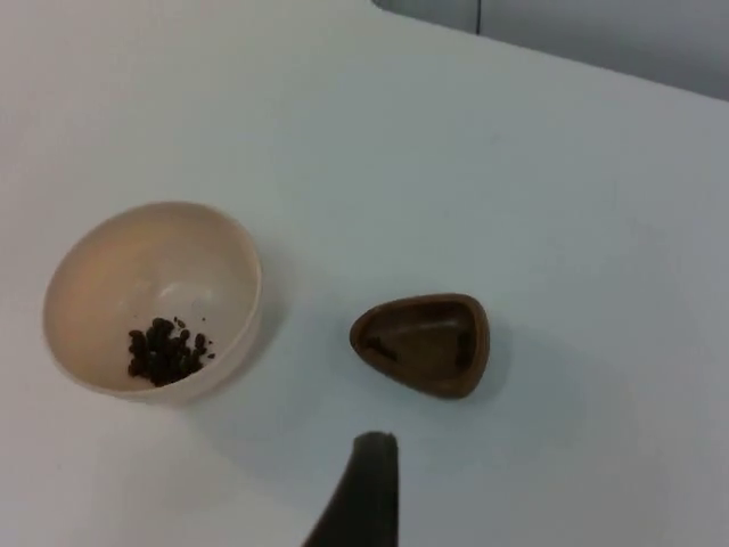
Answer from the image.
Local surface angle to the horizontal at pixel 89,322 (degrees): 69°
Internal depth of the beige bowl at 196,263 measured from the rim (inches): 2.6 inches
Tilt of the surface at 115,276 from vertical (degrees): 20°
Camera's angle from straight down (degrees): 33°
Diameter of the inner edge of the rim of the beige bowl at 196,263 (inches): 5.4 inches
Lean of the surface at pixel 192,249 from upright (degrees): 19°
